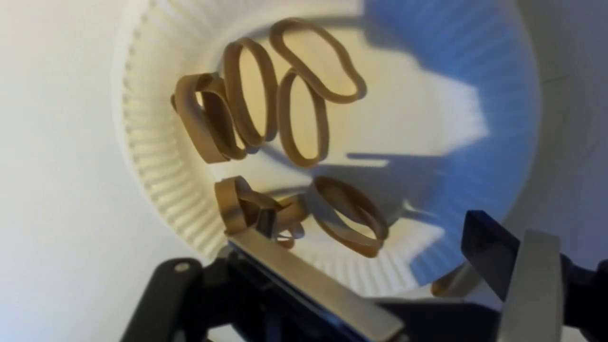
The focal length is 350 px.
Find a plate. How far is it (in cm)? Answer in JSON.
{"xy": [433, 140], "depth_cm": 19.2}
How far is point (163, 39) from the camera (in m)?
0.182
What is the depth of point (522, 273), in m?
0.100
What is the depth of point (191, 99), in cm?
17.9
